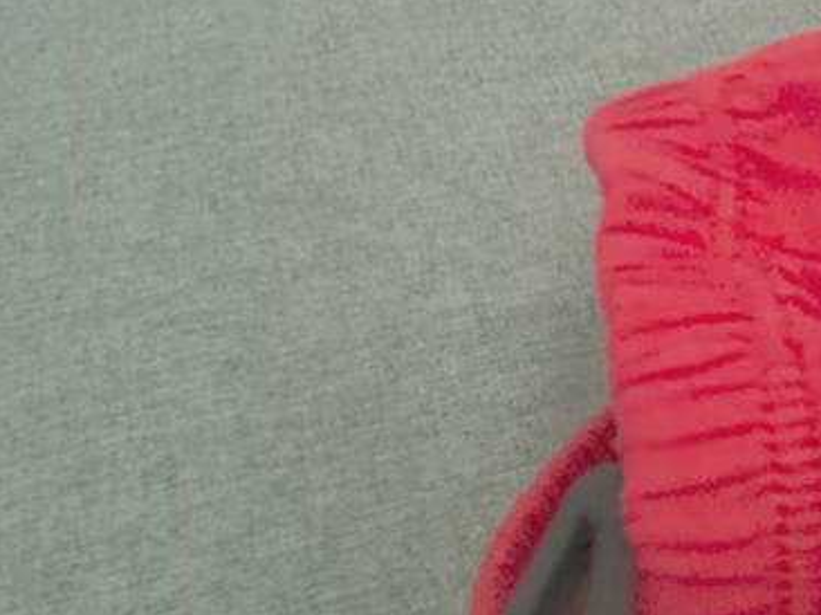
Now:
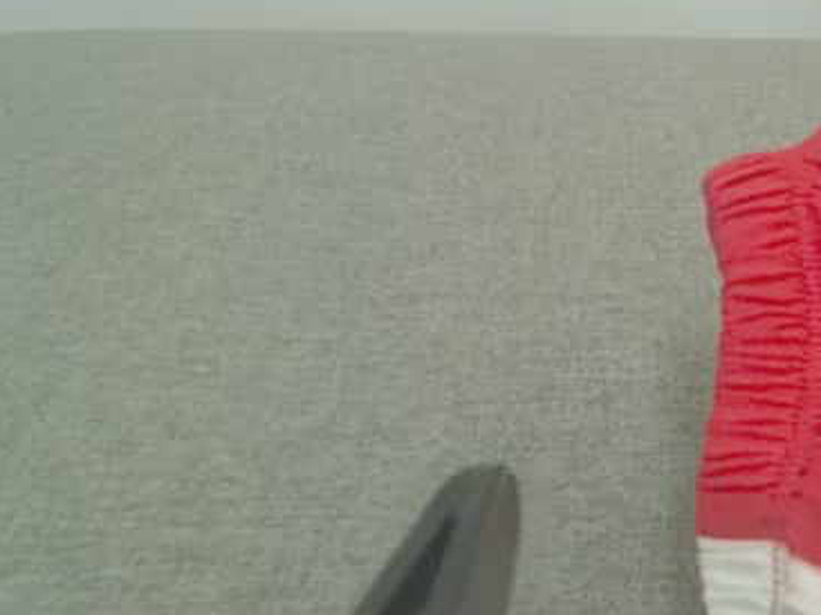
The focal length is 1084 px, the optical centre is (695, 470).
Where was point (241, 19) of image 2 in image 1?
out of view
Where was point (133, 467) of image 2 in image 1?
out of view
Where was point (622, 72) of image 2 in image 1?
out of view
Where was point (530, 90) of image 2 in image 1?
out of view
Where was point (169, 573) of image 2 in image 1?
out of view
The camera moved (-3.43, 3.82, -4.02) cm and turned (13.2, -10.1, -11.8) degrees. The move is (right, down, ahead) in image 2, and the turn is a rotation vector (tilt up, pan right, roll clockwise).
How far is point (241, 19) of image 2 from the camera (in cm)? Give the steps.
In image 1: out of view, so can't triangulate
Depth by eye ~ 53.0 cm
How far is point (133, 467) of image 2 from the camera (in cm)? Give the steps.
In image 1: out of view, so can't triangulate
Depth by eye ~ 19.9 cm
